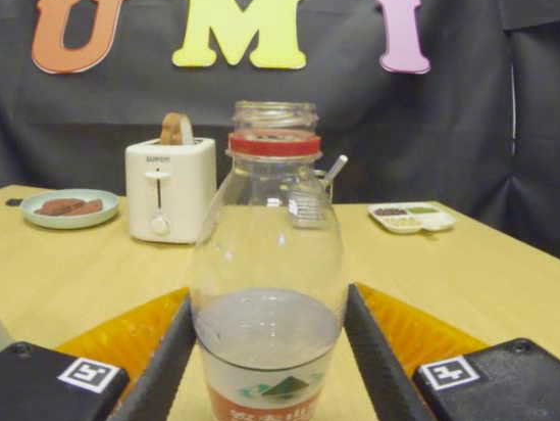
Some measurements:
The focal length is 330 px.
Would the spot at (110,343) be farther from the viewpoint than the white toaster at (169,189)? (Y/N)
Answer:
N
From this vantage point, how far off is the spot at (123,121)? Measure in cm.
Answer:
74.1 cm
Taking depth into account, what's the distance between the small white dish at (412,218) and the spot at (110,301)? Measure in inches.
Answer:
20.9 in
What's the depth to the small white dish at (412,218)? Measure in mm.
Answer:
610 mm
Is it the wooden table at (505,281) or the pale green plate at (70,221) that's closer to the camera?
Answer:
the wooden table
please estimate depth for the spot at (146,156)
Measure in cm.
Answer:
43.9 cm
